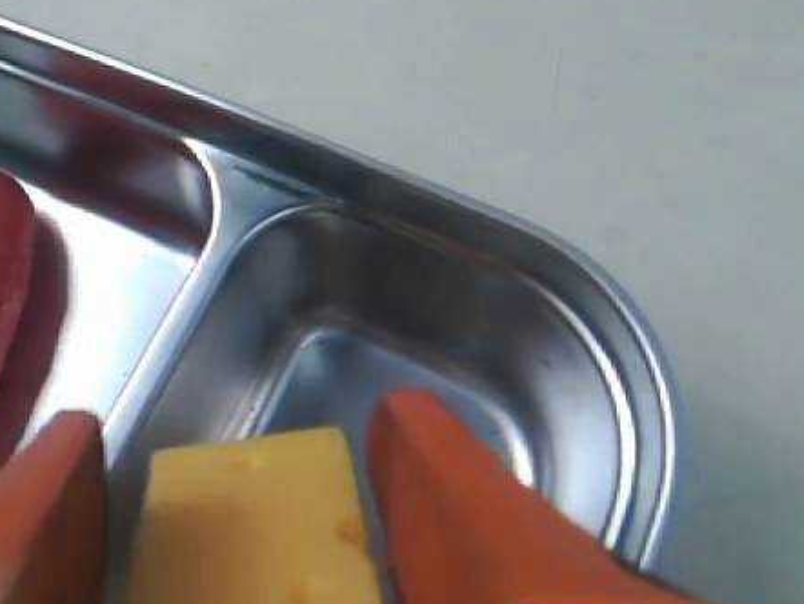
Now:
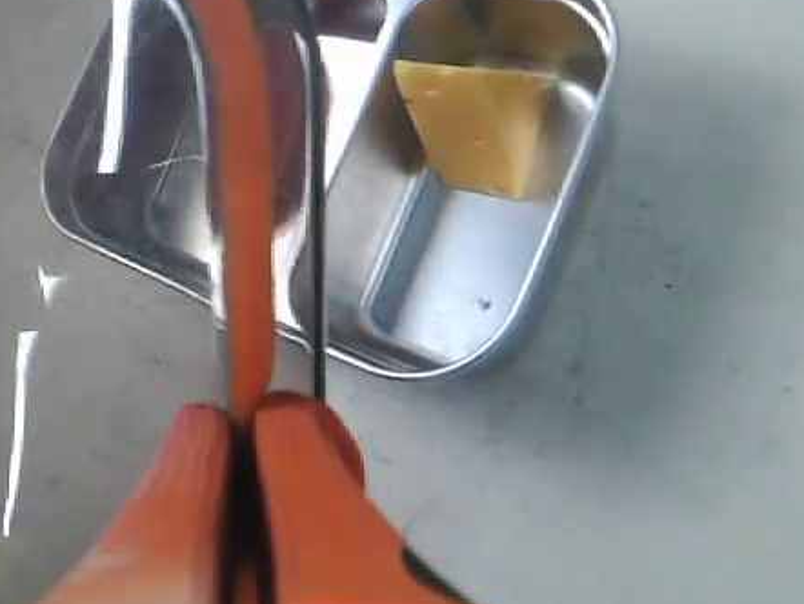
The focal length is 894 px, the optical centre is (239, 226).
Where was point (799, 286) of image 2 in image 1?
out of view
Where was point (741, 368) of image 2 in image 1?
out of view
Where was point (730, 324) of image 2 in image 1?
out of view
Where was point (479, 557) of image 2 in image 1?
out of view
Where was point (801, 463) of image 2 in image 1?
out of view
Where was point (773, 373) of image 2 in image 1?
out of view
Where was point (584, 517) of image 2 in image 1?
out of view
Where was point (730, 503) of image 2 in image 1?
out of view
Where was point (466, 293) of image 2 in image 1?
out of view
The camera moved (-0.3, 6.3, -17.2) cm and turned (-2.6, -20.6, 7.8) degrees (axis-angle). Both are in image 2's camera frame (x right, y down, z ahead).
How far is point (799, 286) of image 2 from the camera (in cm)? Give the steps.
Match in image 1: out of view, so can't triangulate
Depth ≈ 29.1 cm
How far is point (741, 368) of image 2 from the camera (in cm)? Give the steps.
Match in image 1: out of view, so can't triangulate
Depth ≈ 29.1 cm
